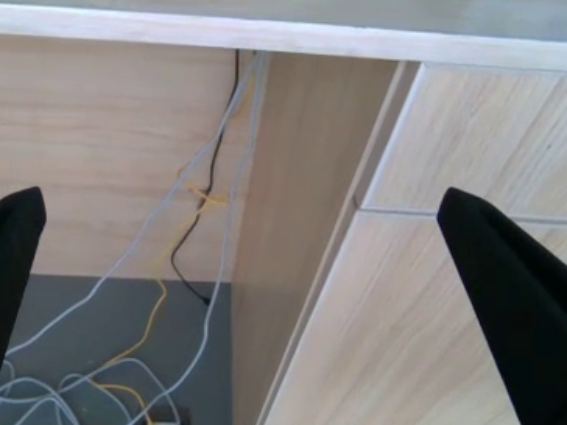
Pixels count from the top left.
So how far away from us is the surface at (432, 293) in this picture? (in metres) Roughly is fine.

0.49 metres

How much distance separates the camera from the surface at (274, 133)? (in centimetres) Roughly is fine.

75 centimetres

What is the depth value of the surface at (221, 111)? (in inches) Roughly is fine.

37 inches

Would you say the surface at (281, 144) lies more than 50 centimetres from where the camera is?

yes

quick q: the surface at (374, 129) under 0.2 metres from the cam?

no

